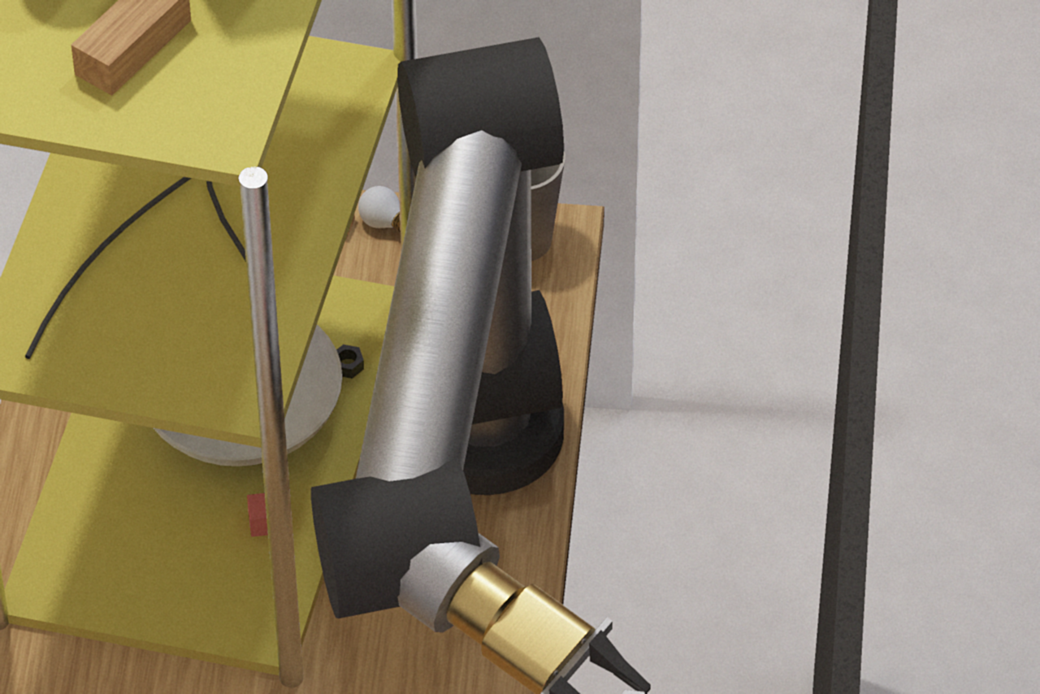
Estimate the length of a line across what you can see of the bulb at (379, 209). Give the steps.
Real size: about 3.7 cm
Edge pixels: (379, 186), (379, 227)
Size in the image = 227 - 186 = 41 px
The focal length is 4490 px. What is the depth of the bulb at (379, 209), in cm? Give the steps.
Depth = focal length * real size / size in the image = 4490 * 3.7 / 41 = 405.2 cm
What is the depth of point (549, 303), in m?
4.03
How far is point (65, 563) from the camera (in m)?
3.83
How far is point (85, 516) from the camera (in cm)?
386.6
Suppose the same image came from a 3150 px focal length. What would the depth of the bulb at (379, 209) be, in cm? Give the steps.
Depth = focal length * real size / size in the image = 3150 * 3.7 / 41 = 284.3 cm
